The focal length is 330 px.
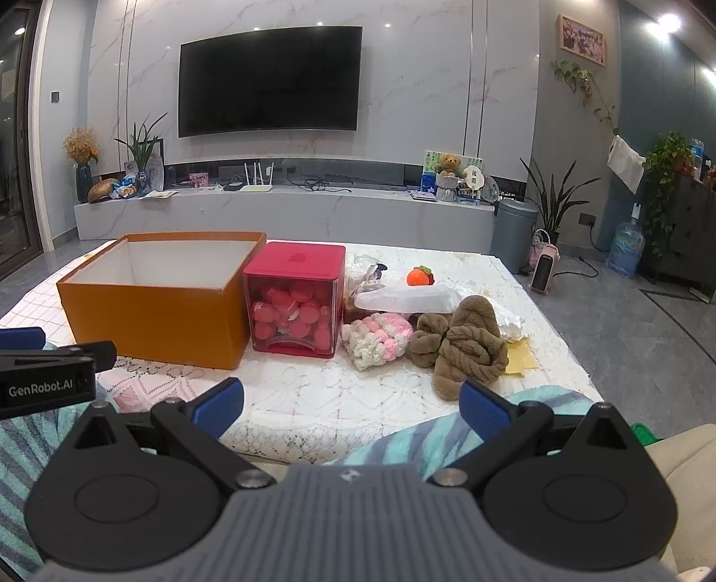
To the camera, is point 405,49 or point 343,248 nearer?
point 343,248

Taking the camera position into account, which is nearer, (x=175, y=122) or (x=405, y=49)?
(x=405, y=49)

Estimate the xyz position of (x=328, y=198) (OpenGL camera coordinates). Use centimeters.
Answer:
(-16.7, 59.1, -183.7)

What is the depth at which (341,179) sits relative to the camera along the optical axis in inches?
80.52

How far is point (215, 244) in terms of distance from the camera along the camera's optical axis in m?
0.52

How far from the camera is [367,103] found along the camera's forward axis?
1759 mm

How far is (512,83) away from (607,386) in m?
1.81

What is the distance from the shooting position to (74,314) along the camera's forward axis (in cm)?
36.0

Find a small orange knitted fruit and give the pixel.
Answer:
(420,276)

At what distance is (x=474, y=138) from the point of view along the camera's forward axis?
182.8 cm

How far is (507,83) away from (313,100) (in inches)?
47.85

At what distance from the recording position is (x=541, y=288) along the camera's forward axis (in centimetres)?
152.8

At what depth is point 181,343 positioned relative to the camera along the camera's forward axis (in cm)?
37.9

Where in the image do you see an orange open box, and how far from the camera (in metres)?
(151, 323), 0.363 metres

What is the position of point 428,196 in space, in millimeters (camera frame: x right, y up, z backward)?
(413, 629, -1895)

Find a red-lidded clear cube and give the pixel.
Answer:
(295,305)

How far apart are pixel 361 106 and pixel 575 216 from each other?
5.524ft

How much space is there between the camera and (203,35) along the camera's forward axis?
4.856 ft

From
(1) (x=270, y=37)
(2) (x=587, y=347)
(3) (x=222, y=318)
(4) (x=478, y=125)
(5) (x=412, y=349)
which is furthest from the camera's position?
(4) (x=478, y=125)

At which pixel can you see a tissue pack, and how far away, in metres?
[402,298], 0.455 metres

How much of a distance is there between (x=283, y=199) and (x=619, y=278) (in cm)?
236.7
